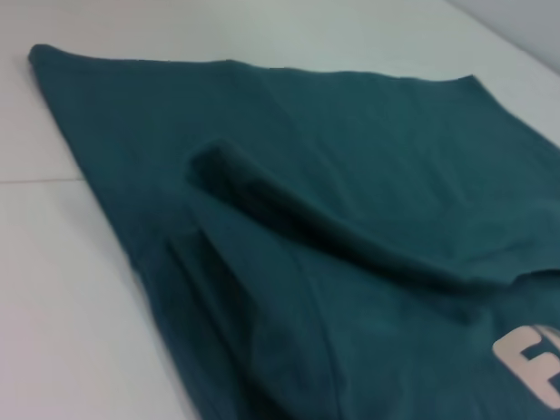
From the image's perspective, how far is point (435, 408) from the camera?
257 millimetres

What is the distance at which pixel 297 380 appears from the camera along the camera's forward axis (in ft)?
0.767

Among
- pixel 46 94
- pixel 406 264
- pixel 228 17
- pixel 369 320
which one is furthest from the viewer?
pixel 228 17

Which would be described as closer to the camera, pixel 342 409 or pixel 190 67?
pixel 342 409

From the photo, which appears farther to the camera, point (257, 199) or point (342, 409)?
point (257, 199)

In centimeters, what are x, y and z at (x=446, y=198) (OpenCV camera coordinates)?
(13.5, -1.0, 45.2)

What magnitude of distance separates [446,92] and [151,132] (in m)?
0.392

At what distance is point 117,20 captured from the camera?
1.722ft

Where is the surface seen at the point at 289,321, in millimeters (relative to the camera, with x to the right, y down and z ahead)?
(5, 51, 253)

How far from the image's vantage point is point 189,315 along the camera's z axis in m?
0.273

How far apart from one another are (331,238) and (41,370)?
162 mm

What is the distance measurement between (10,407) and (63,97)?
0.791ft

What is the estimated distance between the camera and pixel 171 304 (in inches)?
10.87

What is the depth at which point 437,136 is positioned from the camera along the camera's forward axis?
21.53 inches

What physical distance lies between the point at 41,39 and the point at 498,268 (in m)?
0.394

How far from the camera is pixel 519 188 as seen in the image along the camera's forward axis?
509 millimetres

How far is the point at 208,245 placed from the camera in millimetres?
311

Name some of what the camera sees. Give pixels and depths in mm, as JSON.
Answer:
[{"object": "shirt", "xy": [357, 174], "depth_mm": 436}]
